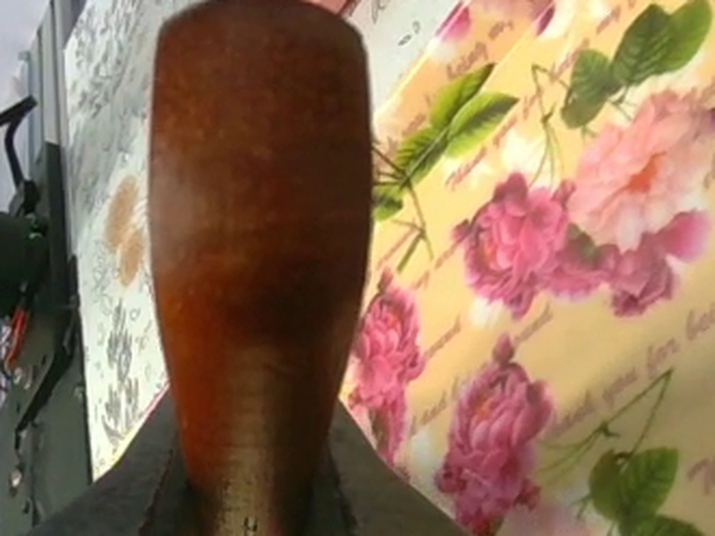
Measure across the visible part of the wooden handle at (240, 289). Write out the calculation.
Physical span: about 1.5 cm
Opposite edges: (154, 289), (361, 289)
Span in the image = 361 - 154 = 207 px
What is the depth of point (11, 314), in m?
0.560
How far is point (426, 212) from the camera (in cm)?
24.3
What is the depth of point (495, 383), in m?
0.203
